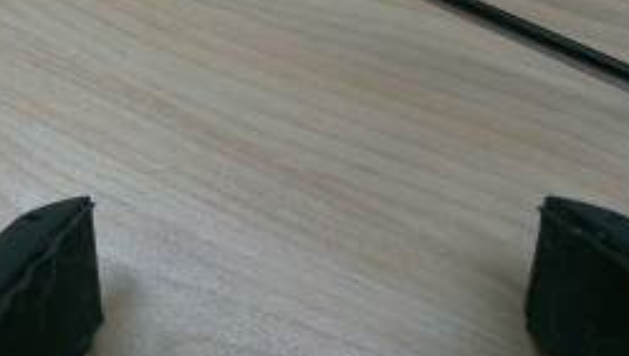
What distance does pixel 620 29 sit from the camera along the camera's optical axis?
0.142 metres

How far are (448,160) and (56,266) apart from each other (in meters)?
0.081

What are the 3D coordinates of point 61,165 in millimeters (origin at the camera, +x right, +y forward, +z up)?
(-53, 112, 3)

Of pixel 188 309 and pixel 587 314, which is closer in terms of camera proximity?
pixel 587 314

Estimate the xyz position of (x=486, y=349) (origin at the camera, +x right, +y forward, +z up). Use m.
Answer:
(0.030, 0.100, -0.031)

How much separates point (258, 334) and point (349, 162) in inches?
1.61

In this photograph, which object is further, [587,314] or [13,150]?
[13,150]

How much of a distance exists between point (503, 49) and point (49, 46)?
110mm

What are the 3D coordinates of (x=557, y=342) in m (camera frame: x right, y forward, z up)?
(0.037, 0.087, -0.025)

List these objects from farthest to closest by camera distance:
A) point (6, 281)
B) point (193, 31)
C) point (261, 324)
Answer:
point (193, 31)
point (261, 324)
point (6, 281)

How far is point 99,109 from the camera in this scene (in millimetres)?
120

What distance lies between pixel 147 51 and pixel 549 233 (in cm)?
9.5

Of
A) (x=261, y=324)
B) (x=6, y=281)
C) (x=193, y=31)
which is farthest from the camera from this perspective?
(x=193, y=31)

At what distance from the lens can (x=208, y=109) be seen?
12.2cm

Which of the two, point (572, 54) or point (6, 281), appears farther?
point (572, 54)

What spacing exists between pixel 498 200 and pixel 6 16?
125mm

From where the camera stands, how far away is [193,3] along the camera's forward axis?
138mm

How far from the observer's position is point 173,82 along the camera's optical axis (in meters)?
0.125

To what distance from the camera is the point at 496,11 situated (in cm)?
14.2

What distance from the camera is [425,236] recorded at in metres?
0.110

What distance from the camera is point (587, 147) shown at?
0.123 metres

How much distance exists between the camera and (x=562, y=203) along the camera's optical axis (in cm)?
8.3
